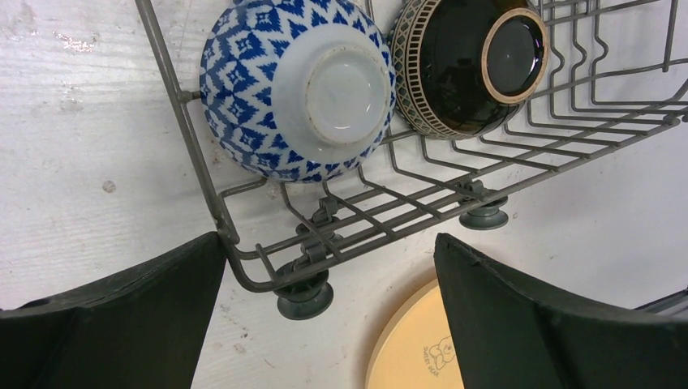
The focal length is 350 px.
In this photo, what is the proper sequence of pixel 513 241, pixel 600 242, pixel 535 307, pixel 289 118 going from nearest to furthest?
pixel 535 307
pixel 289 118
pixel 513 241
pixel 600 242

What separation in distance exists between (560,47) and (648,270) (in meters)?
0.373

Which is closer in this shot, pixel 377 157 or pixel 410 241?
pixel 377 157

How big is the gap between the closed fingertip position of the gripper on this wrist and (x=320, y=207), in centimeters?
10.2

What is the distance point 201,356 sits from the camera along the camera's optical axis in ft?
0.818

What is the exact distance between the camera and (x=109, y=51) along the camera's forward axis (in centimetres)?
18.4

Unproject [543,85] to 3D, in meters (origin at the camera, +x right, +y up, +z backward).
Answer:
(0.184, 0.103, -0.316)

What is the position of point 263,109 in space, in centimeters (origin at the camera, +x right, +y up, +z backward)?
(-3.5, 4.0, -15.6)

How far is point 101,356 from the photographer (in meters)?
0.073

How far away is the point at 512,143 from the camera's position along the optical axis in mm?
306

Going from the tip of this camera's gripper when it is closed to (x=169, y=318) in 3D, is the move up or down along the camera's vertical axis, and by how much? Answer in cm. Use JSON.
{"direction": "down", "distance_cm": 1.8}

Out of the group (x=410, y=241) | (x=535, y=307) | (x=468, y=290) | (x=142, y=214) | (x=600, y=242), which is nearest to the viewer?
(x=535, y=307)

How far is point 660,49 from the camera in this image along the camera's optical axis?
37.0 cm

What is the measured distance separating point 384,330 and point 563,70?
287 millimetres

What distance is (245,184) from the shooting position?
23.1cm

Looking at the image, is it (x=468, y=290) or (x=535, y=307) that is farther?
(x=468, y=290)

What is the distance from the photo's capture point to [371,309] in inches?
11.87

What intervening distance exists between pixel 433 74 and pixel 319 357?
0.235 m

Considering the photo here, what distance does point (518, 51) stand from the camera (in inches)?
7.97

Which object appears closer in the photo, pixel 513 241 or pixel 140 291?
pixel 140 291

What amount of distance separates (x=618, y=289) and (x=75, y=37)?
0.618 m

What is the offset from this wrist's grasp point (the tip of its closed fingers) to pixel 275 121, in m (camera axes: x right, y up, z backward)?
(-0.025, 0.052, -0.009)

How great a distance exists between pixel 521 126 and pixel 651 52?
0.191 metres

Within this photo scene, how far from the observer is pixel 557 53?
0.310 m

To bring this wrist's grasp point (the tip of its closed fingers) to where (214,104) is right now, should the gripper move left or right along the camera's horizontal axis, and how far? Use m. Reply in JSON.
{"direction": "left", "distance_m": 0.054}

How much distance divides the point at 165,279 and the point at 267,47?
0.339 feet

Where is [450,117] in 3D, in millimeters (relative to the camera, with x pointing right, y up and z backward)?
(69, 51, -222)
